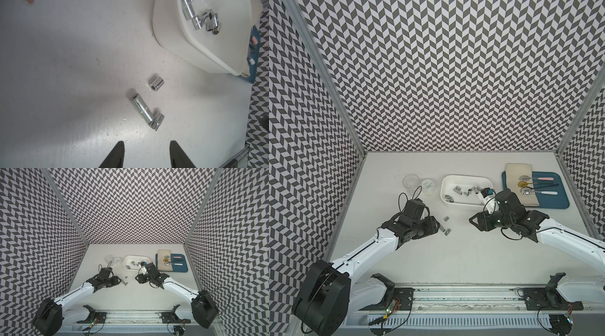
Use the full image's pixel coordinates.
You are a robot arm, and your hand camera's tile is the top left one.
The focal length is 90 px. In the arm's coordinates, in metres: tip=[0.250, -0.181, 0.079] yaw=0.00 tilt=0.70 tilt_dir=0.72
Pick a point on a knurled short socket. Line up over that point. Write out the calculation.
Knurled short socket: pixel (157, 122)
Where the gripper would land: (119, 122)
Offset right in the image ≈ 0.064 m
Offset up in the image ≈ -0.008 m
Image right, in the arm's axes = (cos(yaw), sin(yaw)) = (cos(0.00), sin(0.00)) = (1.000, 0.000)
Image up, in the arm's axes = (-sin(yaw), cos(yaw)) = (0.000, 1.000)
Move = offset right · image right + offset up · image up = 0.064 · (1.000, 0.000) + (-0.008) · (0.000, 1.000) = (0.064, -0.008) m
Goal = tip + move = (0.250, -0.181) + (0.064, -0.008) = (0.314, -0.189) m
Length of the move = √(0.064² + (-0.008)²) = 0.064 m
Lined up already (within 0.02 m)? 0.064 ≥ 0.02, so no
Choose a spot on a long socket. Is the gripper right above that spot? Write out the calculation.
Long socket: pixel (141, 108)
Where the gripper would land: (119, 122)
Offset right in the image ≈ 0.031 m
Offset up in the image ≈ 0.020 m
Image right, in the arm's axes = (cos(yaw), sin(yaw)) = (cos(0.00), sin(0.00)) = (1.000, 0.000)
Image up, in the arm's axes = (-sin(yaw), cos(yaw)) = (0.000, 1.000)
Move = offset right · image right + offset up · image up = 0.031 · (1.000, 0.000) + 0.020 · (0.000, 1.000) = (0.031, 0.020) m
Goal = tip + move = (0.250, -0.181) + (0.031, 0.020) = (0.281, -0.161) m
Length of the move = √(0.031² + 0.020²) = 0.037 m
Lined up (within 0.02 m)? 0.037 ≥ 0.02, so no
